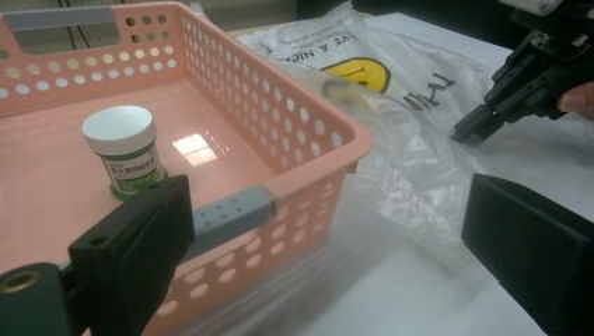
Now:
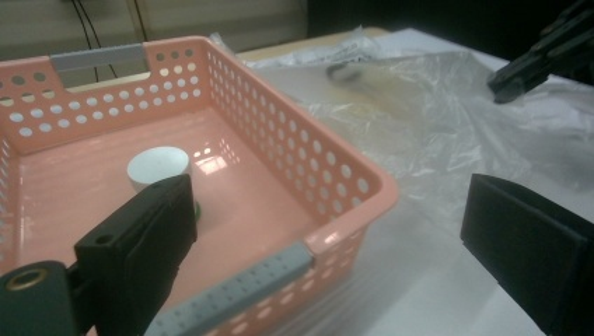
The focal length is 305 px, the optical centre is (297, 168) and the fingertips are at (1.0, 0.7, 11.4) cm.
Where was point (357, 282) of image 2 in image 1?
[332, 249]
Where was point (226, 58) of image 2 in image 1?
[200, 22]
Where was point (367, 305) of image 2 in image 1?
[341, 273]
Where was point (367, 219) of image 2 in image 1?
[336, 166]
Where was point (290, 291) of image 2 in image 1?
[257, 252]
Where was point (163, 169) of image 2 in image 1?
[124, 128]
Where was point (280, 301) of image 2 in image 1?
[246, 263]
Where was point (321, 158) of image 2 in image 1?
[295, 117]
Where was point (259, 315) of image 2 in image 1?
[222, 277]
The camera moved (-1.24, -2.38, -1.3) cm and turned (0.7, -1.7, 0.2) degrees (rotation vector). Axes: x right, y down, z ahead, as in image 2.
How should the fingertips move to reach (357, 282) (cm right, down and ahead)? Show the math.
In image 1: (332, 249)
Lens distortion: small
Corrected for the turn = (332, 249) rotated by (-0.7, 1.7, -0.2) degrees = (342, 253)
Shift in y = 253 - 282 = -29 px
Pixels from centre = 253 - 168 = 85 px
Depth = (focal length × move down - pixels from centre × move ahead) / shift = (305 × (-2.38) - 85 × (-1.3)) / (-29) = (-725.9 - (-110.5)) / (-29) = -615.4 / (-29) = 21.2 cm
Right of the camera = (x - centre x) × depth / focal length = (357 - 297) × 21.2 / 305 = 4.2 cm
Down from the camera = (y - centre y) × depth / focal length = (282 - 168) × 21.2 / 305 = 7.9 cm
Offset = (right, down, depth) - fingertips = (4.2, 7.9, 21.2) - (1.0, 0.7, 11.4) = (3.2, 7.2, 9.8) cm
Between the fingers? no
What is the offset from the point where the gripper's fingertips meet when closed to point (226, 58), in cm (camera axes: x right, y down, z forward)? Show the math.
In image 1: (200, 22)
Lens distortion: small
Corrected for the turn = (200, 22) rotated by (-0.7, 1.7, -0.2) degrees = (210, 28)
Shift in y = 28 - 58 = -30 px
Pixels from centre = 28 - 168 = -140 px
Depth = (focal length × move down - pixels from centre × move ahead) / shift = (305 × (-2.38) - (-140) × (-1.3)) / (-30) = (-725.9 - 182) / (-30) = -907.9 / (-30) = 30.3 cm
Right of the camera = (x - centre x) × depth / focal length = (226 - 297) × 30.3 / 305 = -7.1 cm
Down from the camera = (y - centre y) × depth / focal length = (58 - 168) × 30.3 / 305 = -10.9 cm
Offset = (right, down, depth) - fingertips = (-7.1, -10.9, 30.3) - (1.0, 0.7, 11.4) = (-8.1, -11.6, 18.9) cm
Between the fingers? no
